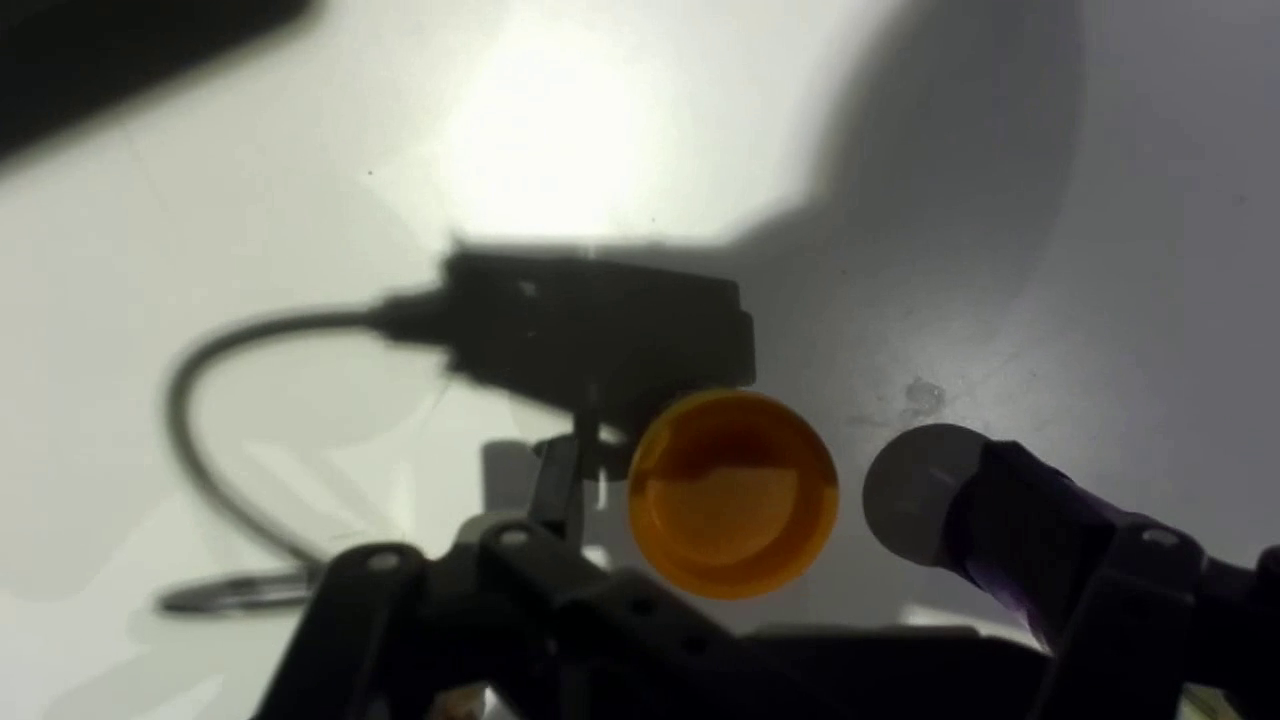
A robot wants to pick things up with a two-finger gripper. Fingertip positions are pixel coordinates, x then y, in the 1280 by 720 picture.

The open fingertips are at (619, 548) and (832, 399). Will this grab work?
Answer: Yes

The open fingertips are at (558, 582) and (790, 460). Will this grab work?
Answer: No

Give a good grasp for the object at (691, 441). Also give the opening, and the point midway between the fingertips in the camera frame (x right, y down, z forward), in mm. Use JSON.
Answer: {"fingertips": [[596, 519], [835, 403]], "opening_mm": 74, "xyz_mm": [20, 27, 205]}

